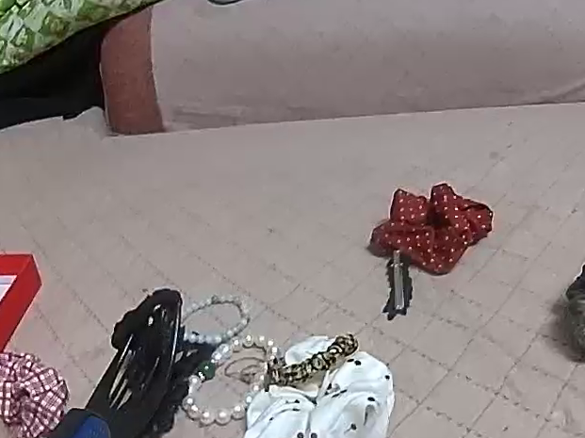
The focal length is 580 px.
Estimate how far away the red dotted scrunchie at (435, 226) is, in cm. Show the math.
Real span ≈ 7.3 cm
Edges: (389, 207), (468, 249)
Span in pixels = √((468 − 389)² + (249 − 207)²) = 89 px
Depth = focal length × real span ÷ span in pixels = 580 × 7.3 ÷ 89 = 47.6 cm
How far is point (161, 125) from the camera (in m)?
0.768
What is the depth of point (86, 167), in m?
0.660
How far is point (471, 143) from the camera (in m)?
0.639
